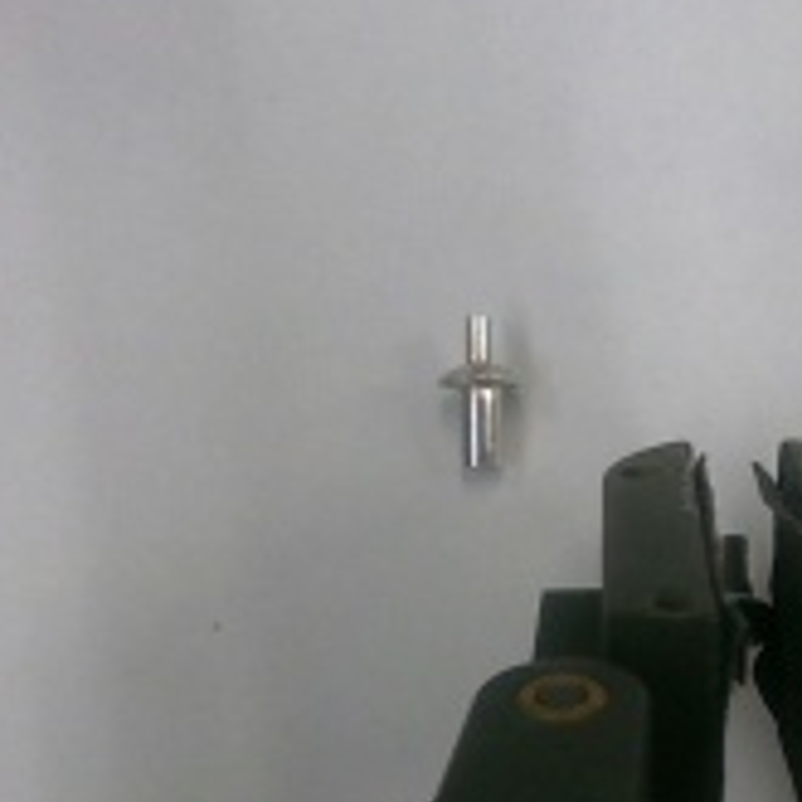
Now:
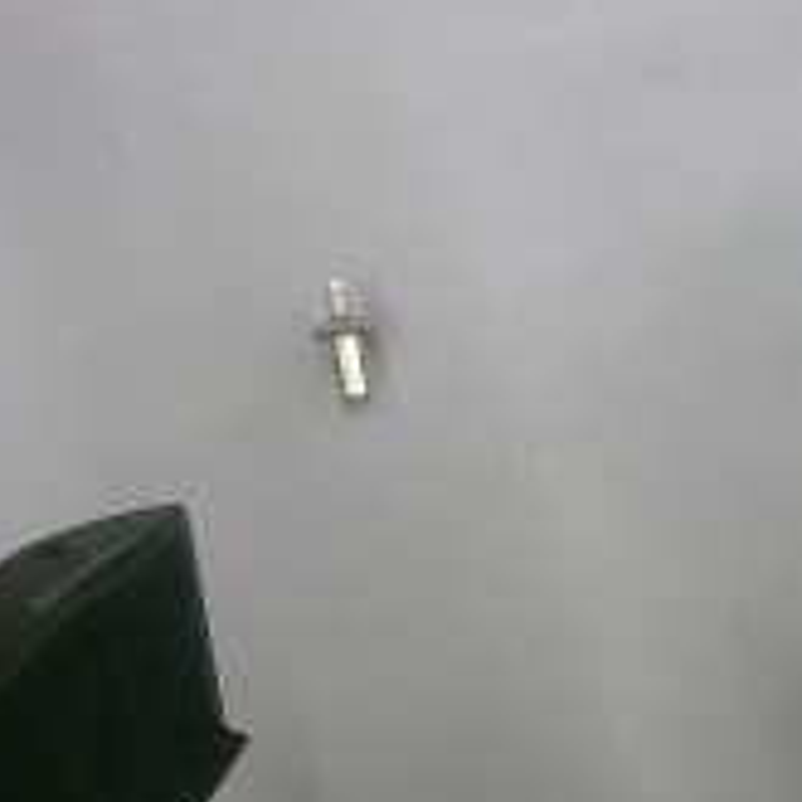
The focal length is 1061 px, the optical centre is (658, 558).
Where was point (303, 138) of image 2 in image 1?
[463, 129]
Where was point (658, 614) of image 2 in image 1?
out of view
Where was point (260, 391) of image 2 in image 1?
[363, 438]
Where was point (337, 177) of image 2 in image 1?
[498, 184]
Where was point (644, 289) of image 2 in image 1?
out of view
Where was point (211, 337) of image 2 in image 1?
[313, 361]
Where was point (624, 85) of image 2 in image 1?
out of view
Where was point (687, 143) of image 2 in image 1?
out of view
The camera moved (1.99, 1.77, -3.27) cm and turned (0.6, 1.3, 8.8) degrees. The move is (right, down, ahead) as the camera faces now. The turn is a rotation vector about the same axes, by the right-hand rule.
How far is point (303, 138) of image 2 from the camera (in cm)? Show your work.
Same point in image 1: (463, 129)
Lens distortion: small
With the camera's turn undone = (463, 129) rotated by (-0.6, -1.3, -8.8) degrees = (376, 176)
Shift in x = 376 − 303 = 73 px
Pixels from centre = 376 − 658 = -282 px
Depth = (focal length × move right − pixels from centre × move ahead) / shift = (1061 × 1.99 − (-282) × (-3.27)) / 73 = (2111.39 − 922.14) / 73 = 1189.25 / 73 = 16.3 cm
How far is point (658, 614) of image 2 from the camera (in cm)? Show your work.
Same point in image 1: out of view, so can't triangulate
Estimated depth ≈ 14.9 cm
